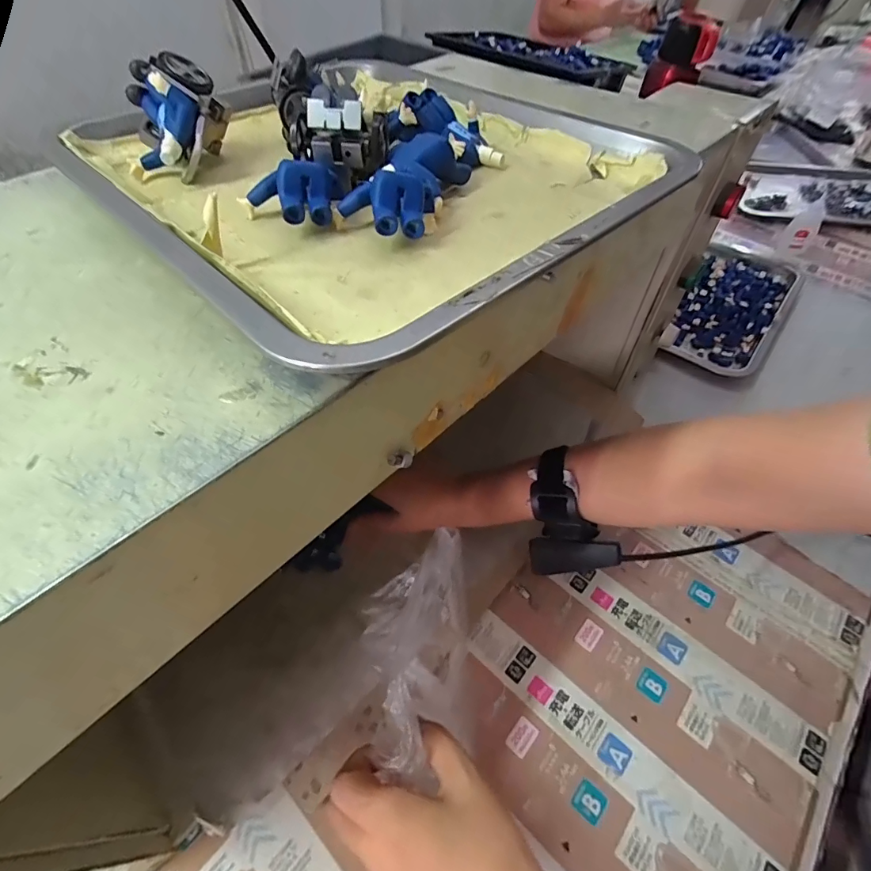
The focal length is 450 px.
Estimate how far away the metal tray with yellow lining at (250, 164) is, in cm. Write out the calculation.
Edge pixels: (60, 168), (699, 168)
True size ≈ 36.1 cm
Apparent size = 699 - 60 = 639 px
Depth = focal length × true size / apparent size = 450 × 36.1 / 639 = 25.4 cm
